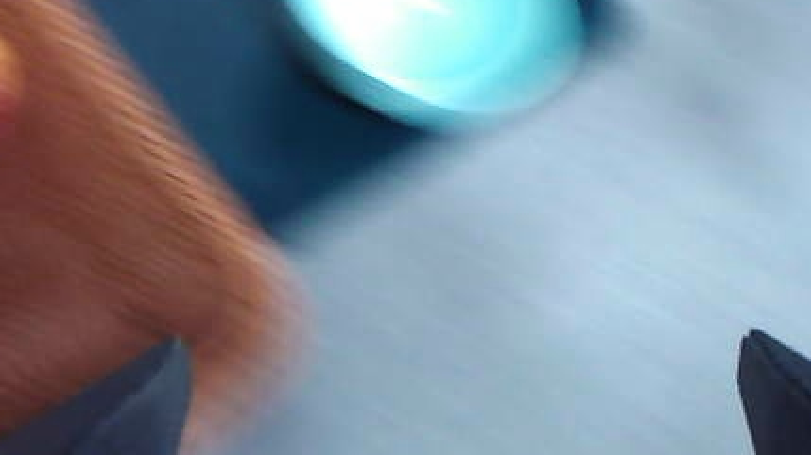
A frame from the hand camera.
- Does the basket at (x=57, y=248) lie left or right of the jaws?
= left
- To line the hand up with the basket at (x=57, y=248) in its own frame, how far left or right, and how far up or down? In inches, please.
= left: 6.1, then down: 3.0
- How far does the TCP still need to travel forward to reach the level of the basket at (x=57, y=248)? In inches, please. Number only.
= 7.4
